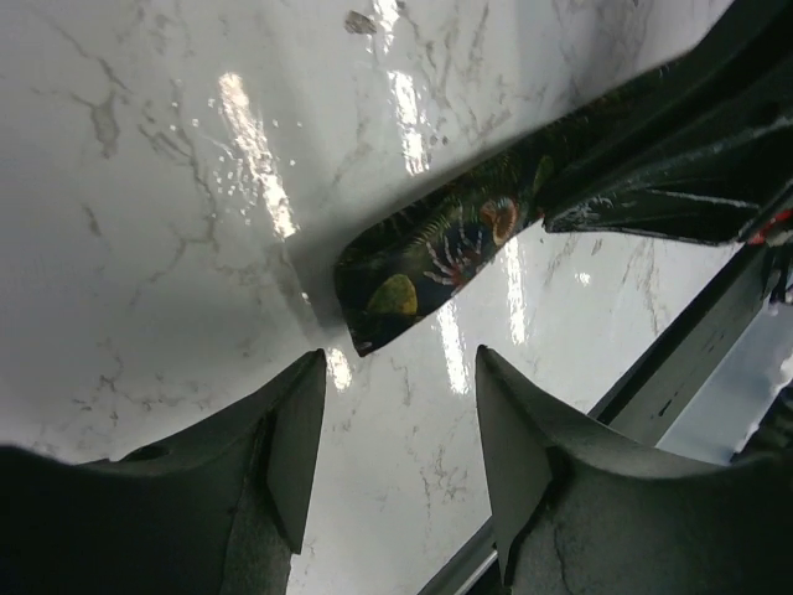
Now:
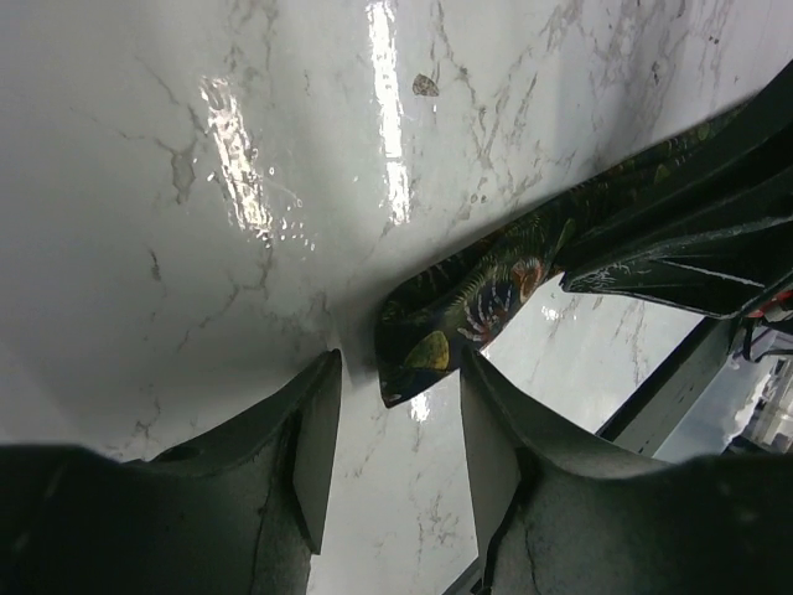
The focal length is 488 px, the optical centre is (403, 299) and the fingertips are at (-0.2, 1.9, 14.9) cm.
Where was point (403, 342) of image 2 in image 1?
[362, 287]
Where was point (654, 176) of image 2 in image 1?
[641, 105]
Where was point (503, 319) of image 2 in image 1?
[476, 261]
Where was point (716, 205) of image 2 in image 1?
[695, 123]
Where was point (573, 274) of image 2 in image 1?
[552, 213]
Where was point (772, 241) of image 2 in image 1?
[763, 157]
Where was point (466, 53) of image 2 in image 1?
out of view
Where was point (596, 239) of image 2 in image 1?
[575, 174]
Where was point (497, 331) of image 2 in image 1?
[470, 274]
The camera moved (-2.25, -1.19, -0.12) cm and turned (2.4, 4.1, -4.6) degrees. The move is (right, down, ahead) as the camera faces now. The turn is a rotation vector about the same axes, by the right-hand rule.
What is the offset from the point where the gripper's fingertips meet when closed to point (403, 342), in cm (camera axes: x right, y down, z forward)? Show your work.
Same point in image 1: (362, 287)
Lens distortion: small
Corrected for the turn = (362, 287) rotated by (-2.4, -4.1, 4.6) degrees = (327, 303)
Shift in x = 327 - 403 = -76 px
Pixels from centre = 327 - 403 = -76 px
Depth = (focal length * move right - pixels from centre * move ahead) / shift = (488 * (-2.25) - (-76) * (-0.12)) / (-76) = (-1098 - 9.12) / (-76) = -1107.12 / (-76) = 14.6 cm
Right of the camera = (x - centre x) * depth / focal length = (403 - 403) * 14.6 / 488 = 0.0 cm
Down from the camera = (y - centre y) * depth / focal length = (342 - 299) * 14.6 / 488 = 1.3 cm
From the fingertips = (right, down, depth) - fingertips = (0.0, 1.3, 14.6) - (-0.2, 1.9, 14.9) = (0.2, -0.6, -0.3) cm
Would the fingertips close on that exact spot? yes
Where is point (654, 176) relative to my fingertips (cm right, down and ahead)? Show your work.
Same point in image 1: (641, 105)
Lens distortion: small
Corrected for the turn = (641, 105) rotated by (-2.4, -4.1, 4.6) degrees = (609, 151)
Shift in x = 609 - 654 = -45 px
Pixels from centre = 609 - 403 = 206 px
Depth = (focal length * move right - pixels from centre * move ahead) / shift = (488 * (-2.25) - 206 * (-0.12)) / (-45) = (-1098 - (-24.72)) / (-45) = -1073.28 / (-45) = 23.9 cm
Right of the camera: about 12.4 cm
Down from the camera: about -6.1 cm
From the fingertips = (right, down, depth) - fingertips = (12.4, -6.1, 23.9) - (-0.2, 1.9, 14.9) = (12.6, -8.0, 9.0) cm
Would the fingertips close on that exact spot? no
